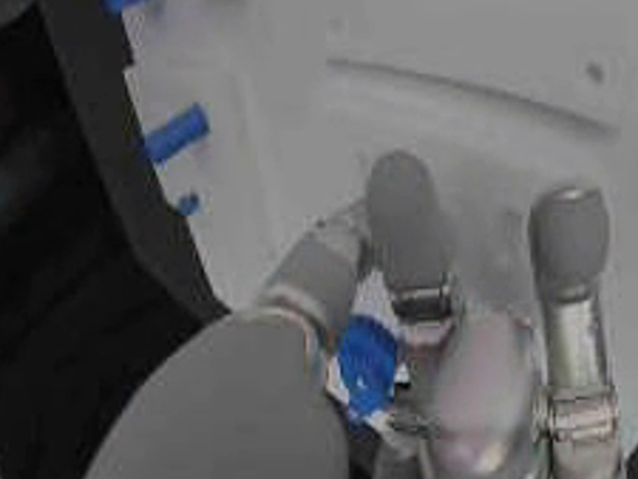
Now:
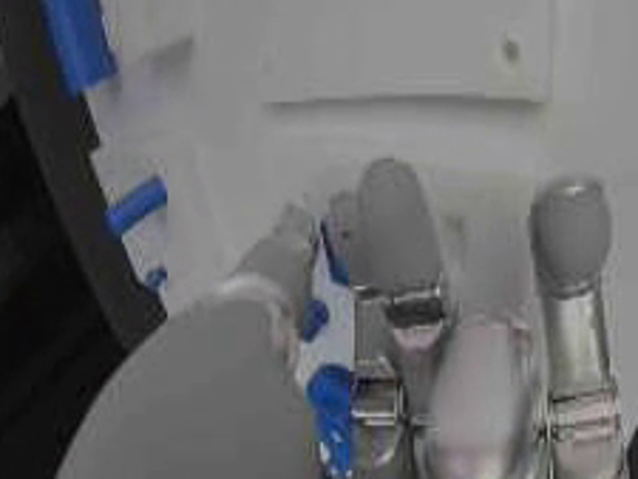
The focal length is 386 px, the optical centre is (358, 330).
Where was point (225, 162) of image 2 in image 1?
[276, 106]
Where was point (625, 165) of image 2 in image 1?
out of view
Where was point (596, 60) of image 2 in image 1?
out of view
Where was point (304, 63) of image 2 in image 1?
[379, 29]
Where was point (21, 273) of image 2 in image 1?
[37, 180]
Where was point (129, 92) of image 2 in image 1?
[173, 16]
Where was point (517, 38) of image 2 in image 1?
[604, 62]
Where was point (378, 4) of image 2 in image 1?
out of view
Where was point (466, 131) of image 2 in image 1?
[537, 133]
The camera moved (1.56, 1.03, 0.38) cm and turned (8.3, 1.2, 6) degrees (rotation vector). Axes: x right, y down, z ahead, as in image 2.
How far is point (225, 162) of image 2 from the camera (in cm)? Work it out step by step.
Match in image 1: (276, 106)
Lens distortion: too large to triangulate
Depth by eye ≈ 18.2 cm
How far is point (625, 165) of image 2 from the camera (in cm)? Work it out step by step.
Match in image 1: out of view, so can't triangulate
Depth by eye ≈ 8.8 cm
